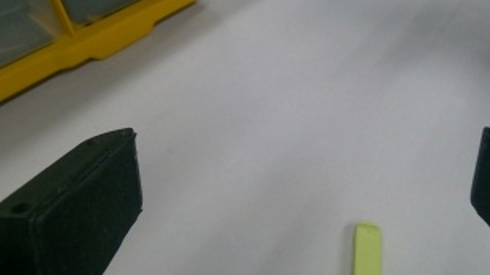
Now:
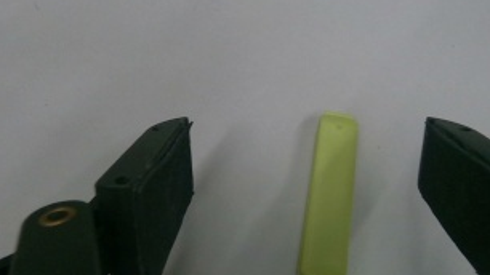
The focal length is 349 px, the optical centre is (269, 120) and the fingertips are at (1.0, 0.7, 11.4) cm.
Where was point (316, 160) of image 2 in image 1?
[355, 254]
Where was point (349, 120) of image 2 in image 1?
[376, 227]
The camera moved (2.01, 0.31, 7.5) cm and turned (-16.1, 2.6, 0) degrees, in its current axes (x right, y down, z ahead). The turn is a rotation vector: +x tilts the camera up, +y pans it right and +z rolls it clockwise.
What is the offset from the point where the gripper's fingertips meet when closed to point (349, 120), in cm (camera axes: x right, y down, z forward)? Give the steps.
Match in image 1: (376, 227)
Lens distortion: small
Corrected for the turn = (376, 227) rotated by (16.1, -2.6, 0) degrees = (355, 125)
Parallax in x = 355 - 349 = 6 px, too small to triangulate
Depth ≈ 12.0 cm
Right of the camera = (x - centre x) · depth / focal length = (349 - 269) · 12.0 / 349 = 2.8 cm
Down from the camera = (y - centre y) · depth / focal length = (120 - 120) · 12.0 / 349 = 0.0 cm
From the fingertips = (right, down, depth) - fingertips = (2.8, 0.0, 12.0) - (1.0, 0.7, 11.4) = (1.8, -0.7, 0.6) cm
Would closing now pinch that exact spot? maybe
